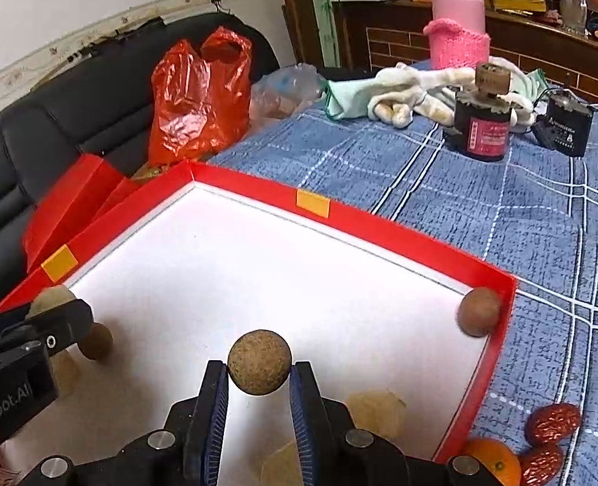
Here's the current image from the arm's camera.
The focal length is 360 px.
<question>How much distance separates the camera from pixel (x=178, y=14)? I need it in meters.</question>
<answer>1.184 meters or so.</answer>
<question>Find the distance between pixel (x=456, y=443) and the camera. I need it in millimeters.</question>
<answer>I'd estimate 114 millimeters.</answer>
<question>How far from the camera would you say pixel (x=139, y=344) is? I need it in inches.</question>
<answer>Roughly 7.2 inches.</answer>
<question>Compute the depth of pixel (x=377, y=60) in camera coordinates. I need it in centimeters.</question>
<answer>The depth is 122.8 centimeters.</answer>
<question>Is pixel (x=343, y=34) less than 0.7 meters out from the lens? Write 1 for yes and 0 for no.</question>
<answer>0</answer>
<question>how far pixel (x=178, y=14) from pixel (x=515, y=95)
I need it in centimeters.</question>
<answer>136.8 centimeters or so.</answer>
